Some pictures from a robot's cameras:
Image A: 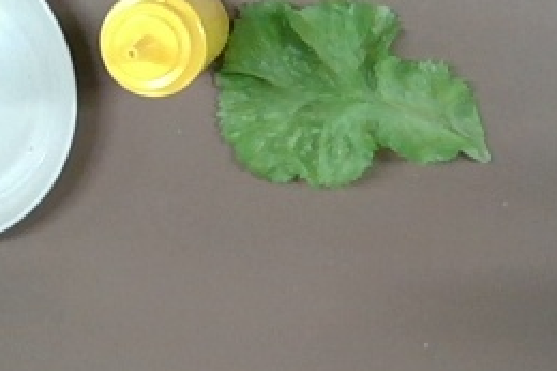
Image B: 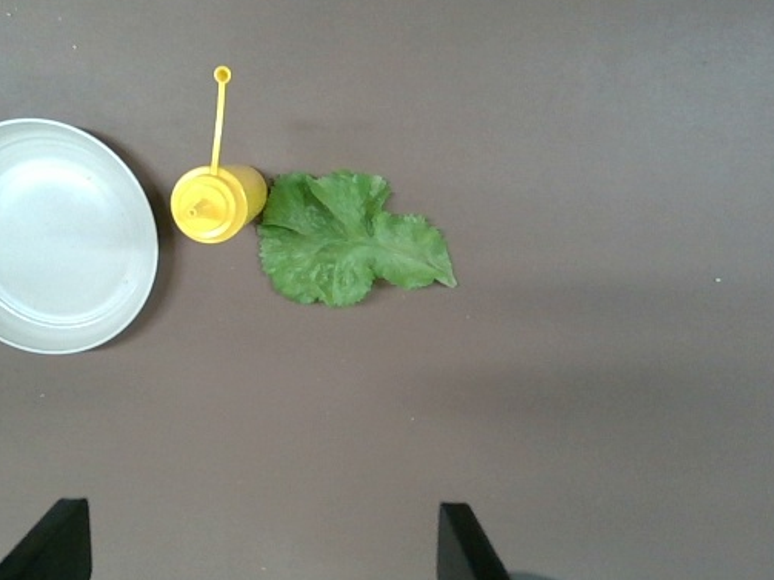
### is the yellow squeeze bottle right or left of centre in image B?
Left.

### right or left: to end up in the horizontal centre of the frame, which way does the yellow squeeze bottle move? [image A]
Right.

